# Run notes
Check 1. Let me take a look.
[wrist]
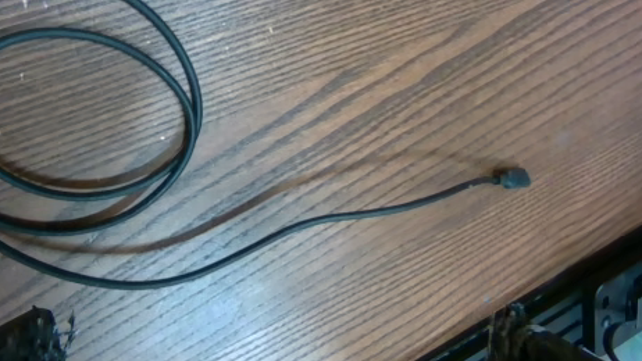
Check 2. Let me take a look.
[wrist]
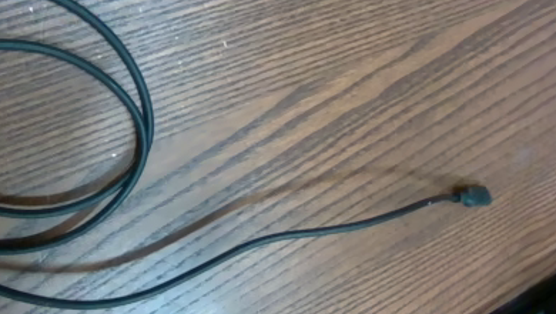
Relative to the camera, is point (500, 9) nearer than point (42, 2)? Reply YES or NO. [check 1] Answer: NO
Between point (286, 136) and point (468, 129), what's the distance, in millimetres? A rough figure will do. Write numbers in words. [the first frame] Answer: One hundred fifteen millimetres
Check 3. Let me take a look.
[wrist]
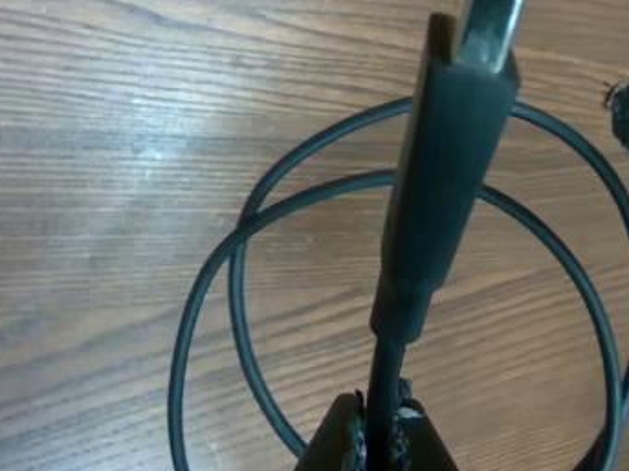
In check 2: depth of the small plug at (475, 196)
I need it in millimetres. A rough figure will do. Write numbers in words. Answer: Two hundred ninety millimetres
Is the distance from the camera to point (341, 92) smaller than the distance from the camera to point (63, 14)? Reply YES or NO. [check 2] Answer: NO
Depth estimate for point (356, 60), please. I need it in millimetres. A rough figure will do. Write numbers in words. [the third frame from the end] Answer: Two hundred twenty-six millimetres
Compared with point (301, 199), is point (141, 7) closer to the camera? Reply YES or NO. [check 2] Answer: YES
